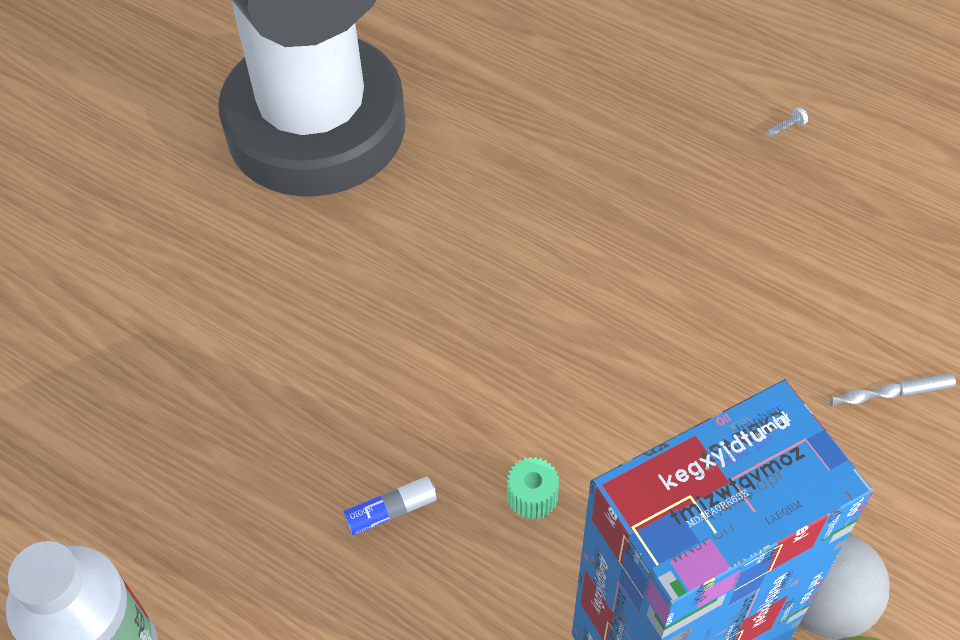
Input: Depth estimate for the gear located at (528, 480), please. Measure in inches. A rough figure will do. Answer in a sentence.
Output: The gear located at (528, 480) lies at roughly 28 in from the camera.
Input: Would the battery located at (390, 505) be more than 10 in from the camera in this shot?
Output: yes
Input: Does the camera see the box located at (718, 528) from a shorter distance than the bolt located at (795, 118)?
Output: yes
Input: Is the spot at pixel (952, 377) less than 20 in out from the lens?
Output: no
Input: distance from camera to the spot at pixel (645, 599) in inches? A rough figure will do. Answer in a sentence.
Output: The distance from the camera to the spot at pixel (645, 599) comes out to 20 in.
